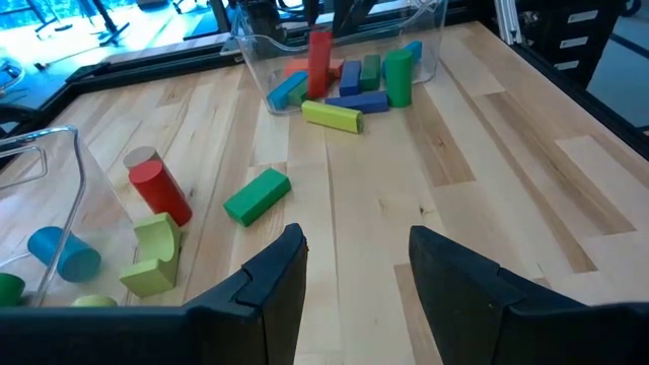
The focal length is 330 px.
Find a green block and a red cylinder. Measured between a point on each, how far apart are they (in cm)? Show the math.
Green block: pixel (256, 196), depth ≈ 30.5 cm
Red cylinder: pixel (158, 188), depth ≈ 28.3 cm
Difference in the image plane ≈ 8.1 cm
Depth difference = 30.5 - 28.3 = 2.2 cm
Straight-line distance = √(difference in the image plane² + depth difference²) = √(8.1² + 2.2²) = 8.4 cm
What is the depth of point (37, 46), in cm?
364.0
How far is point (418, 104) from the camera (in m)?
0.39
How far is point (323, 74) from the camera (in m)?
0.41
